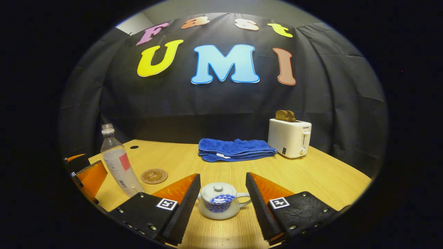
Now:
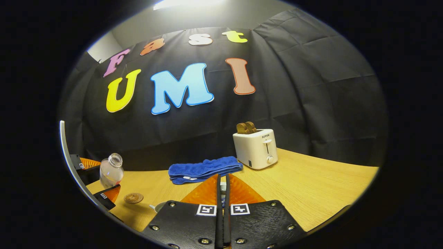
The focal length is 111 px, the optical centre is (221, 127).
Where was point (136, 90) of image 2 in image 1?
[176, 58]
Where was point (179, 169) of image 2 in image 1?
[210, 144]
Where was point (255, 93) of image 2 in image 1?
[295, 85]
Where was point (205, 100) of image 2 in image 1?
[250, 80]
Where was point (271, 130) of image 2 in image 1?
[310, 124]
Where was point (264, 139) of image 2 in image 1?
[304, 130]
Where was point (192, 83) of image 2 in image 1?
[239, 62]
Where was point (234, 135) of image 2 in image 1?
[271, 120]
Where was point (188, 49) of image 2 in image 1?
[235, 31]
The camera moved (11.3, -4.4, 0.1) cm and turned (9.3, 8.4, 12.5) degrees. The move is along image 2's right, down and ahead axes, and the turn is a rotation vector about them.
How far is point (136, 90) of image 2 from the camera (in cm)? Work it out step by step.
Same point in image 1: (176, 58)
Lens distortion: too large to triangulate
Depth by eye ≈ 56.7 cm
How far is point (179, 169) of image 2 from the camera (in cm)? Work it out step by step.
Same point in image 1: (210, 144)
Lens distortion: too large to triangulate
Depth by eye ≈ 50.2 cm
